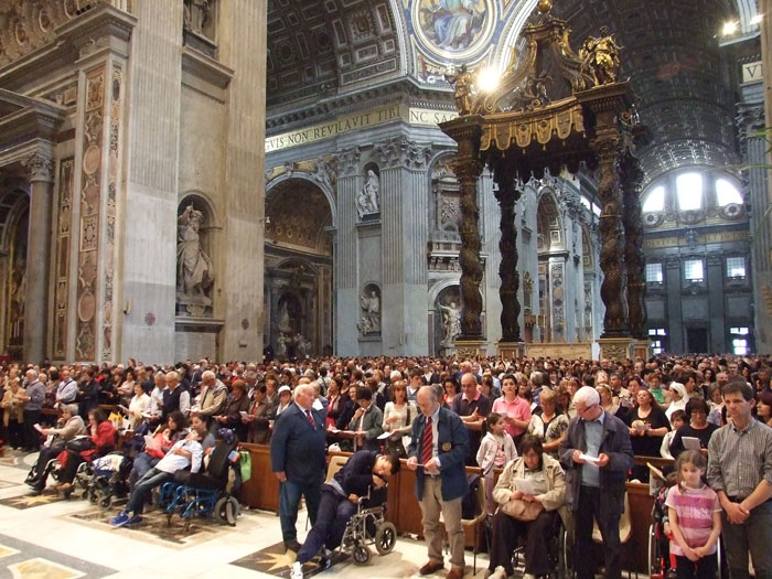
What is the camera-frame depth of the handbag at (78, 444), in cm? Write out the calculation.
Opposite edges: (65, 448), (93, 441)
Real span parallel to the image plane: about 33.9 cm
Span in pixels = sqrt((93 - 65)^2 + (448 - 441)^2) = 29 px
Focal length: about 670 px
Distance from the camera = focal length * real span / span in pixels = 670 * 33.9 / 29 = 783.2 cm
